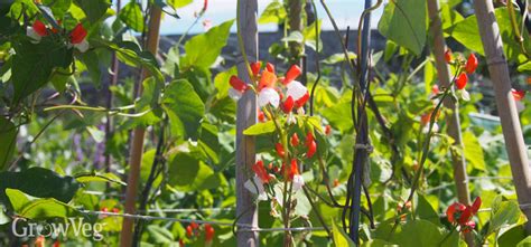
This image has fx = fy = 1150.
Q1. 0.07m of clearance, enough for the red bean flower at pixel x=463, y=215? Write 1 for yes and 0 for no.
A1. 1

Q2. Judging by the image, how wide do you think the red and white flower cluster at pixel x=285, y=117 is?
A2. 0.10m

Q3. Tell me how far into the scene the red bean flower at pixel x=463, y=215 sits, measured from the camera.
A3. 1.68m

